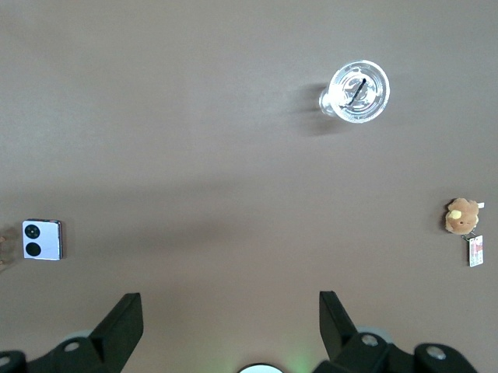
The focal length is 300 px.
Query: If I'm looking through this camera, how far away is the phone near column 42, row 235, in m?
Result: Somewhere near 0.631 meters.
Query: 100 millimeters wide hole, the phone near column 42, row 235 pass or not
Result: Yes.
